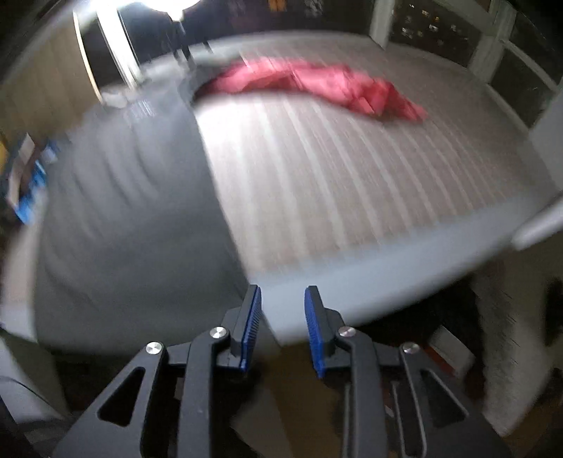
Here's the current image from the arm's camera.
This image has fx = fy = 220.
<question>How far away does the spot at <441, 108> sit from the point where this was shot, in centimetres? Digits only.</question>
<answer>38.0</answer>
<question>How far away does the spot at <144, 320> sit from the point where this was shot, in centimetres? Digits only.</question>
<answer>22.4</answer>
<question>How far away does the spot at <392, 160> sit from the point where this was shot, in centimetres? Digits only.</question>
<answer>29.4</answer>
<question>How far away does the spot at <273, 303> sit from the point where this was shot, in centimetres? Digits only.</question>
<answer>23.1</answer>
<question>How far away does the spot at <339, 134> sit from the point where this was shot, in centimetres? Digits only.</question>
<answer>31.8</answer>
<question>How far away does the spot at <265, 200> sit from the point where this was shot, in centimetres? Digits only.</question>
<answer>27.6</answer>
